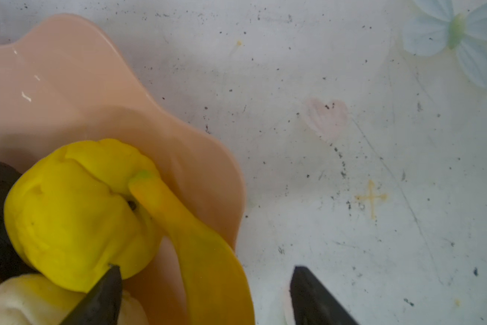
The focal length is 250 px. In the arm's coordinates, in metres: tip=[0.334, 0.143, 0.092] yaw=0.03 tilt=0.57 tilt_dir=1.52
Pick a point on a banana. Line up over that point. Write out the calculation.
Banana: pixel (205, 270)
Going straight down, the gripper lands at: (204, 276)
Offset right in the image ≈ 0.001 m
Offset up in the image ≈ 0.002 m
Image right, in the arm's axes = (cos(yaw), sin(yaw)) = (cos(0.03), sin(0.03)) = (1.000, 0.030)
Image up, in the arm's axes = (-sin(yaw), cos(yaw)) = (-0.030, 1.000)
Move = offset right × image right + offset up × image up = 0.001 × (1.000, 0.030) + 0.002 × (-0.030, 1.000) = (0.001, 0.002) m
New position = tip + move = (0.334, 0.143) + (0.001, 0.002) = (0.335, 0.145) m
Length of the move = √(0.001² + 0.002²) = 0.002 m
Lined up already (within 0.02 m)? 0.002 < 0.02, so yes
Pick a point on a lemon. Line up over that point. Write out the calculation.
Lemon: pixel (78, 211)
Going straight down, the gripper lands at: (204, 276)
Offset right in the image ≈ -0.049 m
Offset up in the image ≈ 0.024 m
Image right, in the arm's axes = (cos(yaw), sin(yaw)) = (cos(0.03), sin(0.03)) = (1.000, 0.030)
Image up, in the arm's axes = (-sin(yaw), cos(yaw)) = (-0.030, 1.000)
Move = offset right × image right + offset up × image up = -0.049 × (1.000, 0.030) + 0.024 × (-0.030, 1.000) = (-0.050, 0.023) m
New position = tip + move = (0.334, 0.143) + (-0.050, 0.023) = (0.284, 0.166) m
Length of the move = √((-0.050)² + 0.023²) = 0.055 m
Lined up already (within 0.02 m)? 0.055 ≥ 0.02, so no
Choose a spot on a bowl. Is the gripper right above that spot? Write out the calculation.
Bowl: pixel (12, 87)
Going straight down, the gripper lands at: (204, 276)
Offset right in the image ≈ -0.106 m
Offset up in the image ≈ 0.082 m
Image right, in the arm's axes = (cos(yaw), sin(yaw)) = (cos(0.03), sin(0.03)) = (1.000, 0.030)
Image up, in the arm's axes = (-sin(yaw), cos(yaw)) = (-0.030, 1.000)
Move = offset right × image right + offset up × image up = -0.106 × (1.000, 0.030) + 0.082 × (-0.030, 1.000) = (-0.108, 0.079) m
New position = tip + move = (0.334, 0.143) + (-0.108, 0.079) = (0.226, 0.222) m
Length of the move = √((-0.108)² + 0.079²) = 0.134 m
Lined up (within 0.02 m)? 0.134 ≥ 0.02, so no
